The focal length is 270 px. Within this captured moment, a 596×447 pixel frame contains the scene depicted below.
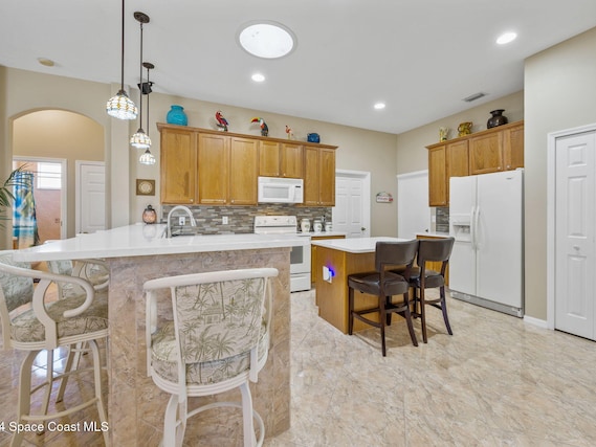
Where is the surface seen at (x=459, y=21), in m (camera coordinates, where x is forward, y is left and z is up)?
(2.38, -1.44, 1.80)

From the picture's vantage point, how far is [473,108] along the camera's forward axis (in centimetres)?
430

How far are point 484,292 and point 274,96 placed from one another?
12.8 feet

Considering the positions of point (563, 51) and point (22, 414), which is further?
point (563, 51)

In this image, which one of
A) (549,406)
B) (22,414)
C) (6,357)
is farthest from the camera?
(6,357)

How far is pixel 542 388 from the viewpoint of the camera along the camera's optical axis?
1816 mm

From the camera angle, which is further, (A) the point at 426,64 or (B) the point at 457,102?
(B) the point at 457,102

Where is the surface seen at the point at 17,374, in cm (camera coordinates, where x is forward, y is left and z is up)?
(207, 212, -114)

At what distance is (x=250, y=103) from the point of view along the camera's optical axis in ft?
13.9

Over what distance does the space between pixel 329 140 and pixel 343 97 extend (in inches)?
46.1

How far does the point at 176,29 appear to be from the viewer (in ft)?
8.36

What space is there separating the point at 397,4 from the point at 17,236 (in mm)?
6801

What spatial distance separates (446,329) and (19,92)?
5.60 m

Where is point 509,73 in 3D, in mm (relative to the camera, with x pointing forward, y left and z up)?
(3263, -2589, 1829)

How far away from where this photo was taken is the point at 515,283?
3.09 metres

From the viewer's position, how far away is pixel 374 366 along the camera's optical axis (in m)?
2.12

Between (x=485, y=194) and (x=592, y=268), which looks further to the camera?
(x=485, y=194)

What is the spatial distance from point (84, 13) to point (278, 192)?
2.83 metres

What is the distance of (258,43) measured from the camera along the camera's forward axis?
2.76 metres

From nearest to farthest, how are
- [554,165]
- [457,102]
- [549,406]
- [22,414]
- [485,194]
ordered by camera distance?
[22,414], [549,406], [554,165], [485,194], [457,102]

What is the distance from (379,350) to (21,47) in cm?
469

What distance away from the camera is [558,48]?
2.69 m

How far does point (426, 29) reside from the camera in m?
2.51
